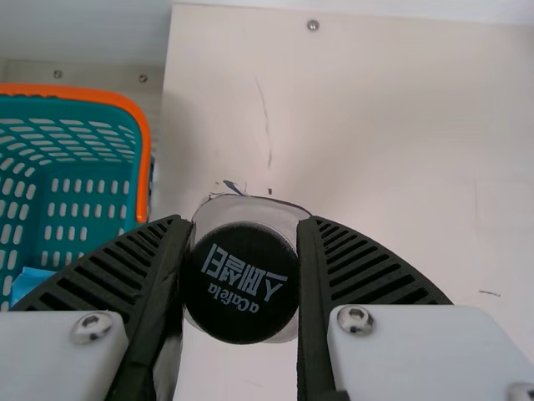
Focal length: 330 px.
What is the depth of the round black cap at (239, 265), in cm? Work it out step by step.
Physical size: about 3.8 cm
Opposite edges: (239, 222), (239, 342)
Apparent size = 342 - 222 = 120 px
Distance = focal length * physical size / apparent size = 330 * 3.8 / 120 = 10.4 cm
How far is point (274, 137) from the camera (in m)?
0.363
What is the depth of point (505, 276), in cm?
34.6
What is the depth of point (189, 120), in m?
0.364
